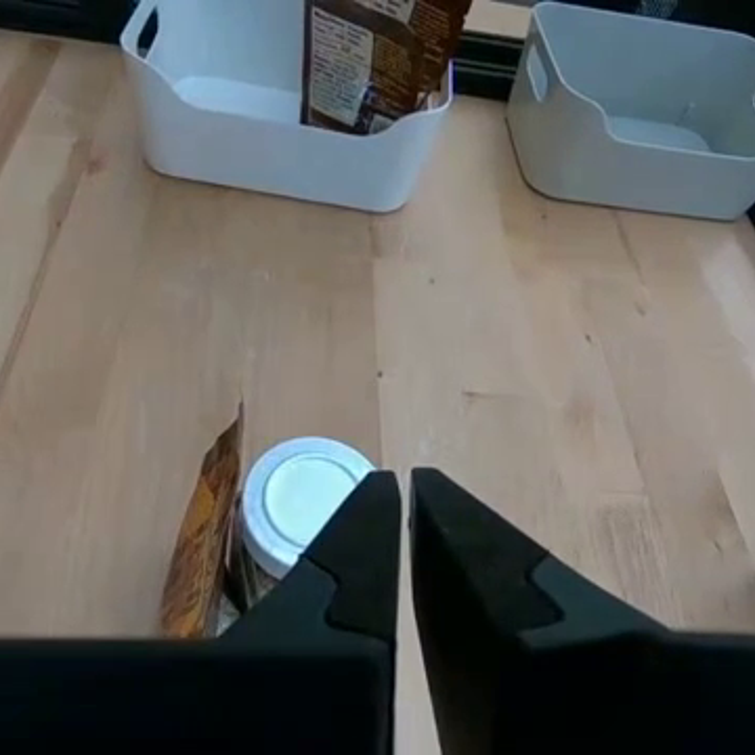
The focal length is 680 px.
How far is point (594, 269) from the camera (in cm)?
45.5
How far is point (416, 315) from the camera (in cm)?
40.4
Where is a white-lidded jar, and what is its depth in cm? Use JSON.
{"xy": [305, 475], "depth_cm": 20.7}
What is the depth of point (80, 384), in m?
0.34
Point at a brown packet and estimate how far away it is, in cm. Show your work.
Pixel: (380, 42)
Endpoints: (305, 67), (445, 67)
Size in pixels = 445 − 305 = 140 px
Physical size ≈ 8.2 cm
Distance from the camera = focal length × physical size / size in pixels = 680 × 8.2 / 140 = 39.8 cm
